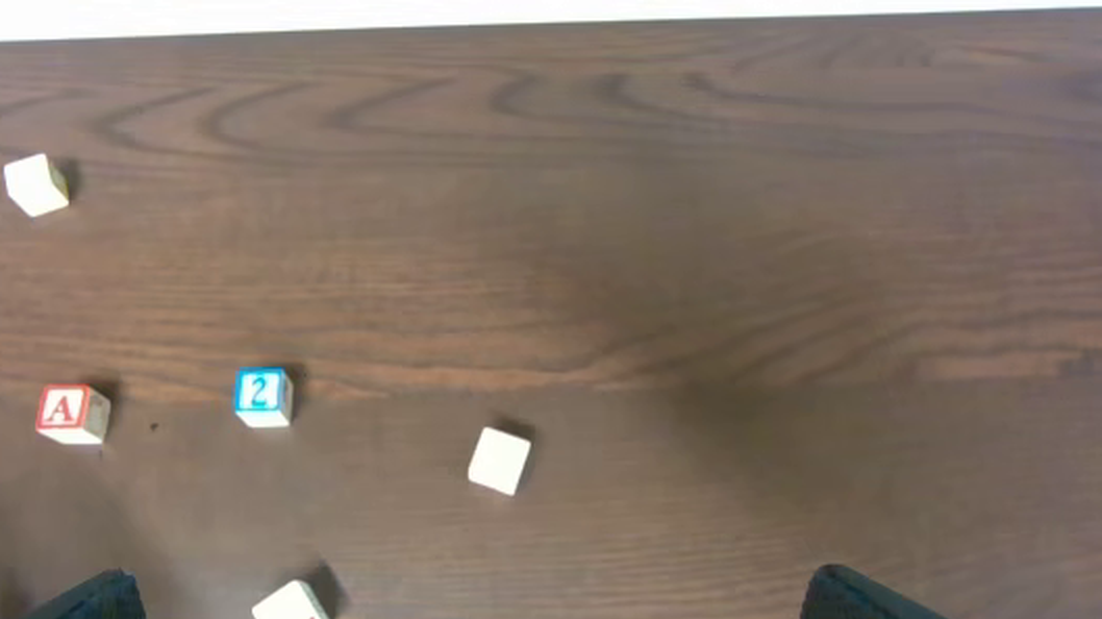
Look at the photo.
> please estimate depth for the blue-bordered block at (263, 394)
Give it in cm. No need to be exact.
43 cm.
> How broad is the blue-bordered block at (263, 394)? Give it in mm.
37 mm.
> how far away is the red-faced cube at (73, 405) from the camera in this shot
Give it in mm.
433 mm.
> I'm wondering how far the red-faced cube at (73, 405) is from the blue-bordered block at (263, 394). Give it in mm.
123 mm.
